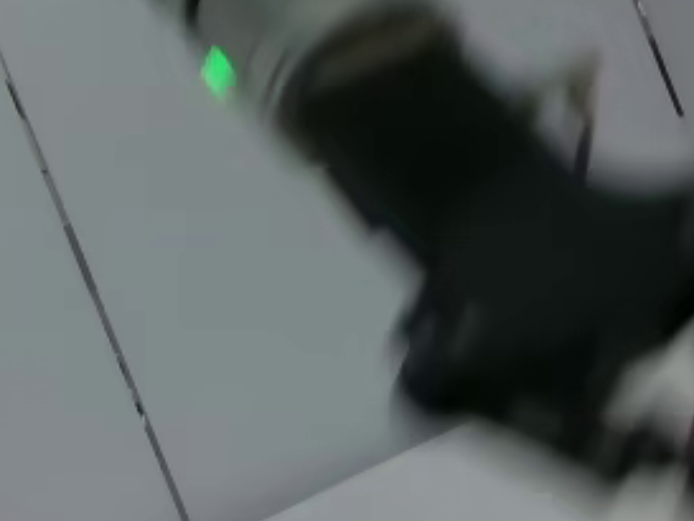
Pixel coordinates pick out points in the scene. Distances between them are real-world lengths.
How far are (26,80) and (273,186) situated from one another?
171mm

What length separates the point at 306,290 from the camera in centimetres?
99.5

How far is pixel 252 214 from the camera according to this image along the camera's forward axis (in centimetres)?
98.3

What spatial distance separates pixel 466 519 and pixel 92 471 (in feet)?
0.83

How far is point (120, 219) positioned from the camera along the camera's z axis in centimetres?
96.2

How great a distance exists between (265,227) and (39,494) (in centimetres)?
21.7

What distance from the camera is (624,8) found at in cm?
103.4

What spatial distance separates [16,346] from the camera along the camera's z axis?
950mm

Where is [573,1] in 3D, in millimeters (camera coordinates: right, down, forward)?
(150, -173, 1025)

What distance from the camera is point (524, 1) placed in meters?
1.02

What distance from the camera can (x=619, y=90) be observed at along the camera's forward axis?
103.8 centimetres

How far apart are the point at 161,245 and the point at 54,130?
0.324 ft

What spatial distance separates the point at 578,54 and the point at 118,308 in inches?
13.60

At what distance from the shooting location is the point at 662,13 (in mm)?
1010

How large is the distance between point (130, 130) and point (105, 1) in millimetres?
83

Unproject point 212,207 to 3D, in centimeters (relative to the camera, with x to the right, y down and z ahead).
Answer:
(-8.6, -3.4, 97.6)

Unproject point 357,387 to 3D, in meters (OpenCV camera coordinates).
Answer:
(0.006, 0.082, 1.007)

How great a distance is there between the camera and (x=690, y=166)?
1.05 metres
